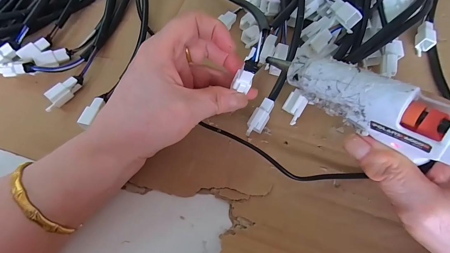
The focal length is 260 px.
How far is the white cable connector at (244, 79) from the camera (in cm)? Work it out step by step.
Edge pixels: (252, 59), (238, 92)
True size ≈ 2.7 cm
Size in pixels = √((252 − 238)² + (92 − 59)²) = 36 px
Distance from the camera = focal length × true size / size in pixels = 260 × 2.7 / 36 = 19.5 cm
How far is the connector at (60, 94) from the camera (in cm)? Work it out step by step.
Edge pixels: (45, 109), (82, 83)
True size ≈ 4.3 cm
Size in pixels = √((82 − 45)² + (109 − 83)²) = 45 px
Distance from the camera = focal length × true size / size in pixels = 260 × 4.3 / 45 = 24.8 cm
